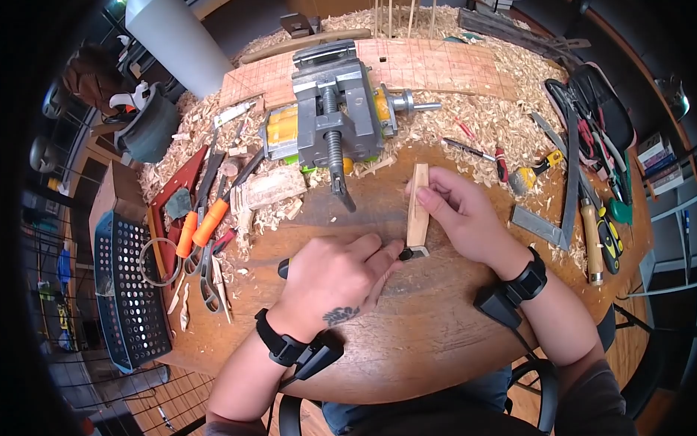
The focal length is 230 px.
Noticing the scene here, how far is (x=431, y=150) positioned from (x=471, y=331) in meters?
0.255

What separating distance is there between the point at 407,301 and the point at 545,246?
225mm

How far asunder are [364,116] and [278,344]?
0.247m

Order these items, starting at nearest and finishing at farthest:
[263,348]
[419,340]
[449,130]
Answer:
[263,348]
[419,340]
[449,130]

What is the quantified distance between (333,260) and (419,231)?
0.109m

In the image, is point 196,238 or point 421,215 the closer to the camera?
point 421,215

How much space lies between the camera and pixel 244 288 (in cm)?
30.1

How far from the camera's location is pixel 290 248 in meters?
0.305

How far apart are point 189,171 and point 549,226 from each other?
1.998ft

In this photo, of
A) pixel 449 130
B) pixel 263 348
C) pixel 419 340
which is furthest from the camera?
pixel 449 130

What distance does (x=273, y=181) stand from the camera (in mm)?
308

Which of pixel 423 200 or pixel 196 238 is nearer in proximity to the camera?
pixel 423 200

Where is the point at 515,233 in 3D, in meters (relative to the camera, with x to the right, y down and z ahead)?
(0.227, 0.018, 0.254)

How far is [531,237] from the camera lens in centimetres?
24.9

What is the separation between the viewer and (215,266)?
30.9 cm

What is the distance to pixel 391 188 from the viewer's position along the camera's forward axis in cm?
29.9

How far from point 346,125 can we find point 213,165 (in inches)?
11.26

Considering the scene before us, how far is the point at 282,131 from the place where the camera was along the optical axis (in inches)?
11.46

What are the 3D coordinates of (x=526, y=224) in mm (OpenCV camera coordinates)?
(247, 6, 249)

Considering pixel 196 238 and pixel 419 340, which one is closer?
pixel 419 340

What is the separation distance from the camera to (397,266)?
0.822 feet

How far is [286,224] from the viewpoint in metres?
0.312

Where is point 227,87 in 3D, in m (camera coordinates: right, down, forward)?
(-0.243, -0.258, 0.354)
